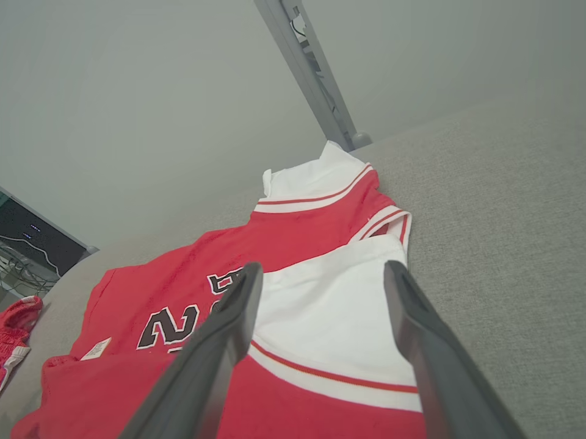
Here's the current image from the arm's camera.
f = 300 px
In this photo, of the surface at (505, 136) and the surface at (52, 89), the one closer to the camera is the surface at (505, 136).
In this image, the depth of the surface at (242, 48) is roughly 23.3 inches.
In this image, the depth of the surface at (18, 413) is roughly 13.9 inches.
